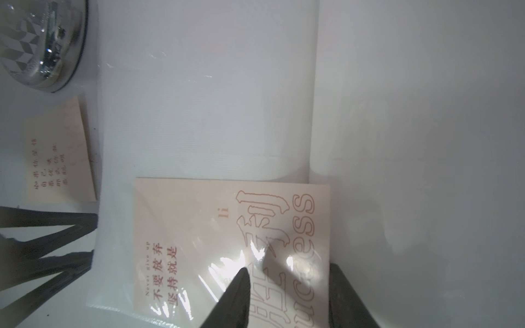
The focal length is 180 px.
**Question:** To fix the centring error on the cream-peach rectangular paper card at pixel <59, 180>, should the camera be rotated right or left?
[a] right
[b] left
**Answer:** b

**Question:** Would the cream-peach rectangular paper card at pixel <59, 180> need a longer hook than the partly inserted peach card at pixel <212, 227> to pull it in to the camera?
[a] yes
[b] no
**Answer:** a

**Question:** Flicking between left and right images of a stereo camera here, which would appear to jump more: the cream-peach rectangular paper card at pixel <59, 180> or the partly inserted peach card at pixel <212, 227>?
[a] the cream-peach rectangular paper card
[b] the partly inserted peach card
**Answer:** b

